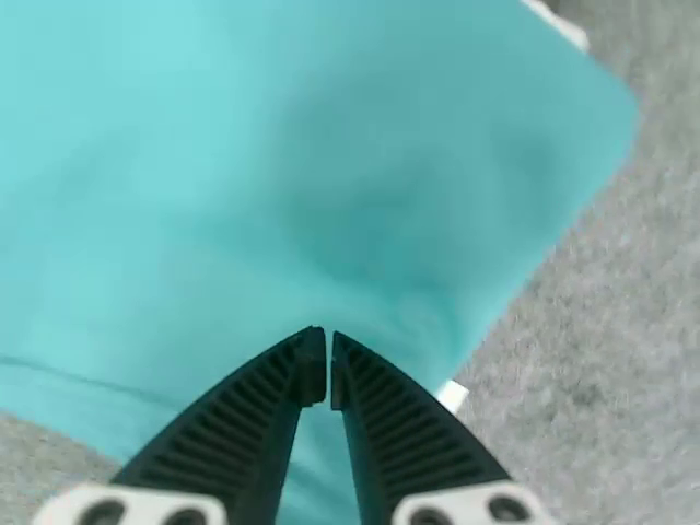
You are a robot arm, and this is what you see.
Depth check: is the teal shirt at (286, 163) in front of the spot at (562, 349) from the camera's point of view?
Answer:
yes
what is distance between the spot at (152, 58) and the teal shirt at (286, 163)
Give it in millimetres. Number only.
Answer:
57
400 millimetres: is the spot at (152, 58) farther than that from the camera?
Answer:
no
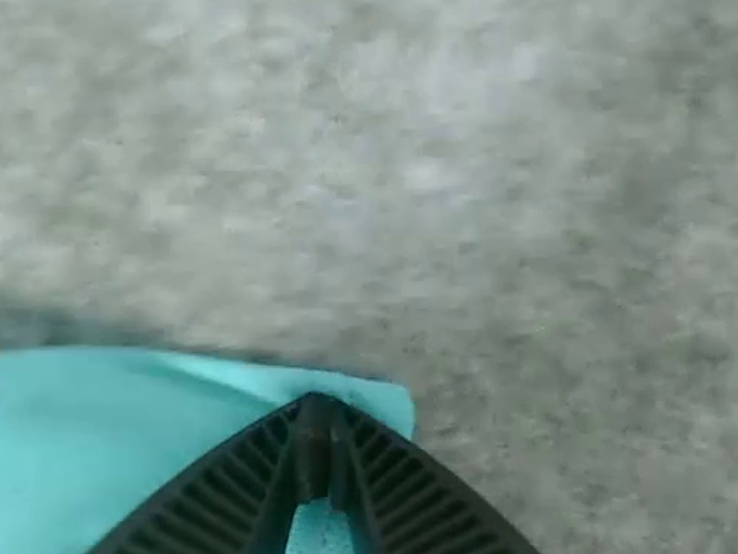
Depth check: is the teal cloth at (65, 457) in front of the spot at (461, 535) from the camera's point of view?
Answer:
no
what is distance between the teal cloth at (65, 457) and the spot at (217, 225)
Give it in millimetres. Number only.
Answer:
47
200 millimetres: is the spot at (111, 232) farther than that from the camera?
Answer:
no
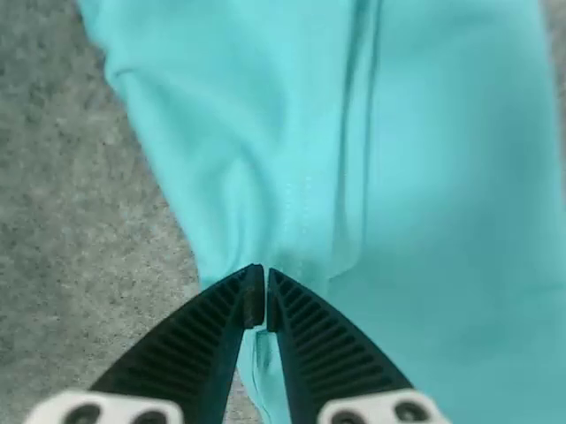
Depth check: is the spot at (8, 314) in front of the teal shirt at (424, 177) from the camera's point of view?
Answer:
no
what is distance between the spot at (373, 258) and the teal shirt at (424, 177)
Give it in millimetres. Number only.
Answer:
36
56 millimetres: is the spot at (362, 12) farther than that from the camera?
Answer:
yes
